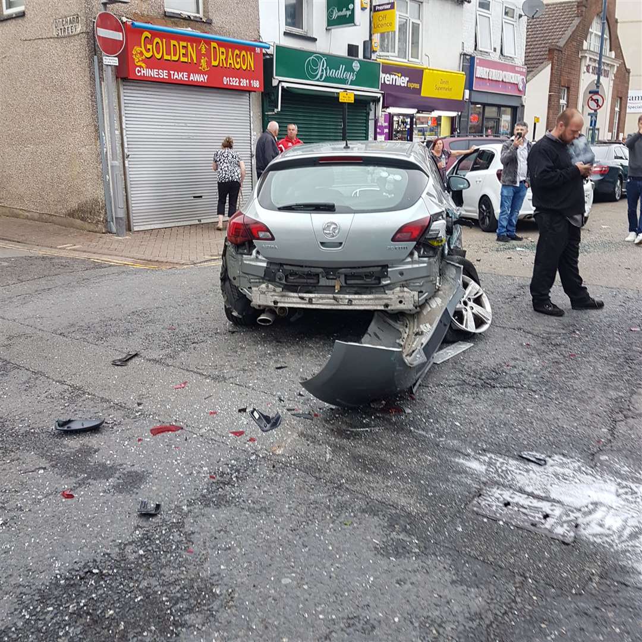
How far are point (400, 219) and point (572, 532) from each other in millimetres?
2890

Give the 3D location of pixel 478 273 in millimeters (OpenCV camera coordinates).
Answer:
(2163, -656, 9289)

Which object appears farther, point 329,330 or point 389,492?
point 329,330

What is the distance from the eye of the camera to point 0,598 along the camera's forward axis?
2.67m

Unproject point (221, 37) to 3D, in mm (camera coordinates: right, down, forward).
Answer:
(-2058, -5867, 14008)

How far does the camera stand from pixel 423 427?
14.0 feet

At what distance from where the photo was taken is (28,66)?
13641mm

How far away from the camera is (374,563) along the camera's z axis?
289 centimetres

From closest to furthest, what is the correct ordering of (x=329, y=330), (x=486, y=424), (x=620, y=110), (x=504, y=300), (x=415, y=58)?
(x=486, y=424) → (x=329, y=330) → (x=504, y=300) → (x=415, y=58) → (x=620, y=110)

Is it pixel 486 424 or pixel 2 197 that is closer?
pixel 486 424

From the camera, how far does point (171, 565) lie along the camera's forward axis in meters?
2.89

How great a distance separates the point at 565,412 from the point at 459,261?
6.62ft

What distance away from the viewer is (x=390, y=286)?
541 cm

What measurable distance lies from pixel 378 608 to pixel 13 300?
6.45 meters

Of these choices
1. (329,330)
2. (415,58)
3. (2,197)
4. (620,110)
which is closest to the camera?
(329,330)

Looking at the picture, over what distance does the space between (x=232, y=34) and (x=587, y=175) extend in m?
10.5

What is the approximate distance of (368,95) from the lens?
61.5 ft

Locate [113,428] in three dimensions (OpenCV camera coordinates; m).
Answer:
(-1.30, 0.68, 4.24)

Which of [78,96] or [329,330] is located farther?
[78,96]

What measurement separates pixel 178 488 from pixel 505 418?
2.16 m

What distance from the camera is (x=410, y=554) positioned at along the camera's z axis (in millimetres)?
2961

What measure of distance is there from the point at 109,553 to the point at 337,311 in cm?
342

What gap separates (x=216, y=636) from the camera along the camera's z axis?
248 cm
